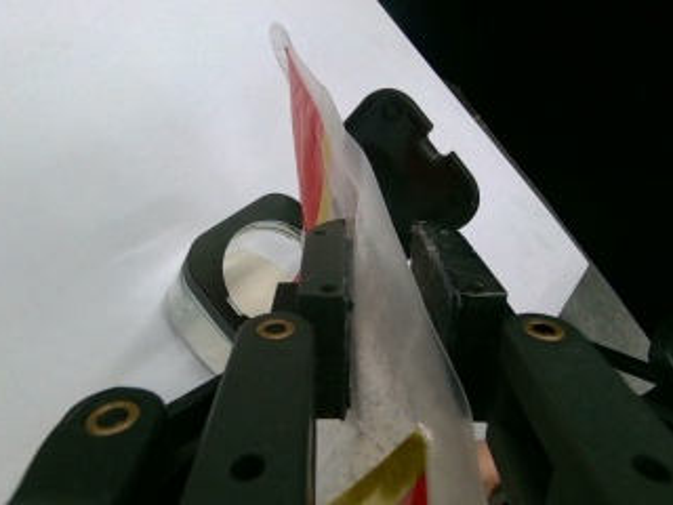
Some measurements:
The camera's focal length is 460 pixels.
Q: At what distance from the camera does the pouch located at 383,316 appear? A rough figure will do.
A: 88 mm
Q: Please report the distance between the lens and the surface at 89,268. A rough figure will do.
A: 263 mm
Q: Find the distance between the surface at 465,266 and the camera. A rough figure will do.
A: 91 mm
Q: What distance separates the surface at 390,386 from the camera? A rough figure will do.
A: 81 mm
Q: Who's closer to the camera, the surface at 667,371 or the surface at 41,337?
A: the surface at 41,337
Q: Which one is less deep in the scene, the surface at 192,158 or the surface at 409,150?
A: the surface at 409,150
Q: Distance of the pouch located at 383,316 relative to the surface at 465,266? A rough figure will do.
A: 20 mm
